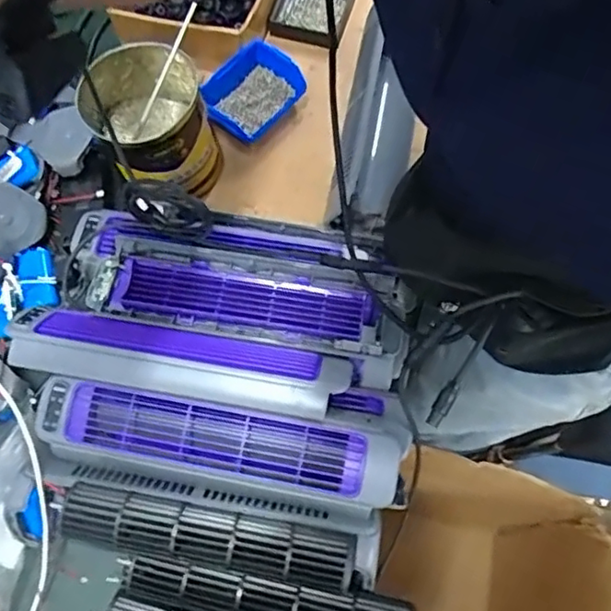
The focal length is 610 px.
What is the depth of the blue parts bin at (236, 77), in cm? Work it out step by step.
Opposite edges: (217, 125), (289, 55)
True size ~ 12.0 cm
Size in the image = sqrt((289 - 217)**2 + (125 - 55)**2) = 100 px
Distance = focal length * true size / size in the image = 610 * 12.0 / 100 = 73.2 cm
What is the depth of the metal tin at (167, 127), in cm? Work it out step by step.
Opposite edges: (149, 42), (149, 179)
True size ~ 14.8 cm
Size in the image = 179 - 42 = 137 px
Distance = focal length * true size / size in the image = 610 * 14.8 / 137 = 65.9 cm
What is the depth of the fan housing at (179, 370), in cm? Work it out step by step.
Opposite edges: (10, 332), (345, 391)
True size ~ 29.7 cm
Size in the image = sqrt((345 - 10)**2 + (391 - 332)**2) = 340 px
Distance = focal length * true size / size in the image = 610 * 29.7 / 340 = 53.3 cm
